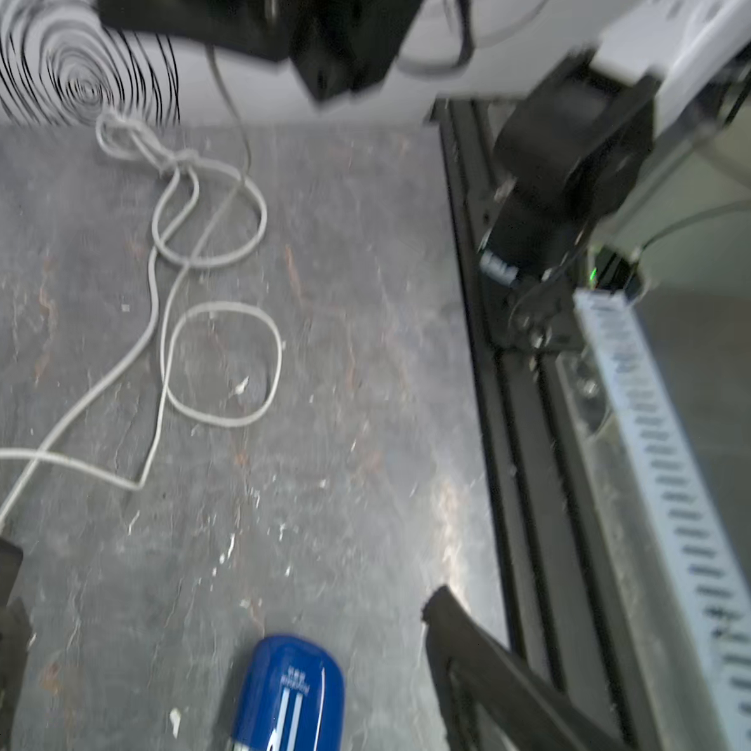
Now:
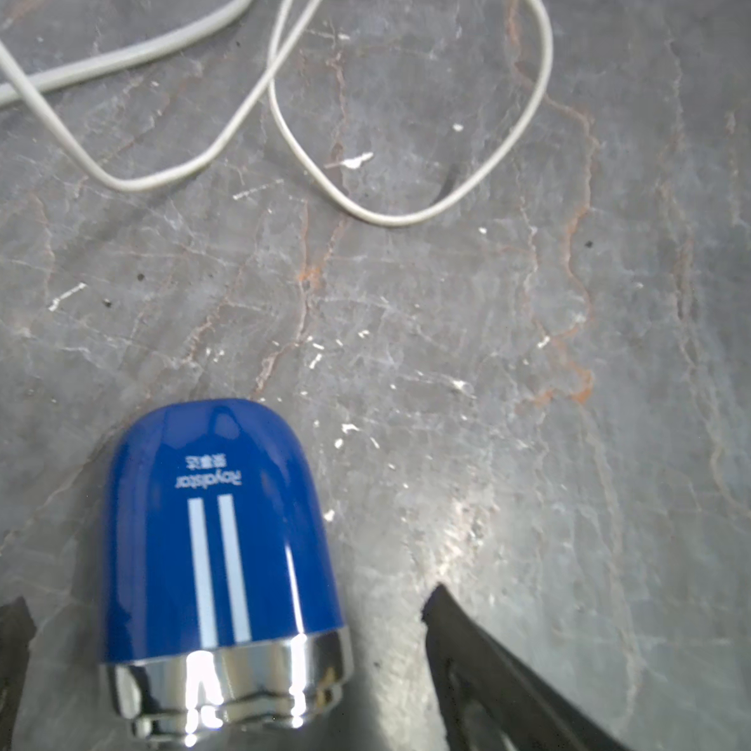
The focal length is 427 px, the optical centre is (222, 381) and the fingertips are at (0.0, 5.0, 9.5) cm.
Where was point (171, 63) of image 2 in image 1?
[131, 369]
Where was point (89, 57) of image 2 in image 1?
[88, 389]
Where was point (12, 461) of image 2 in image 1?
[144, 613]
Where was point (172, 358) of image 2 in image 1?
[194, 530]
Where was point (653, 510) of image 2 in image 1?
[418, 504]
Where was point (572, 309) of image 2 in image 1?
[361, 422]
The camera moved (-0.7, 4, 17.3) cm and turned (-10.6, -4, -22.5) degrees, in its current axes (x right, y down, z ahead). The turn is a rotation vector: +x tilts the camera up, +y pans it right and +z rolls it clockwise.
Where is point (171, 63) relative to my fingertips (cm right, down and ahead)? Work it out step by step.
In image 1: (131, 369)
Lens distortion: small, but non-square pixels can throw off triangulation
Depth by eye ≈ 20.8 cm
Right of the camera ≈ -2.5 cm
Down from the camera ≈ -14.6 cm
From the fingertips = (right, down, depth) - fingertips = (-2.5, -14.6, 20.8) - (0.0, 5.0, 9.5) = (-2.5, -19.6, 11.3) cm
Between the fingers? no
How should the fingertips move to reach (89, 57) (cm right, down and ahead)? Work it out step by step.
In image 1: (88, 389)
Lens distortion: small, but non-square pixels can throw off triangulation
Depth by eye ≈ 20.9 cm
Right of the camera ≈ -6.6 cm
Down from the camera ≈ -14.9 cm
From the fingertips = (right, down, depth) - fingertips = (-6.6, -14.9, 20.9) - (0.0, 5.0, 9.5) = (-6.6, -19.9, 11.4) cm
Between the fingers? no
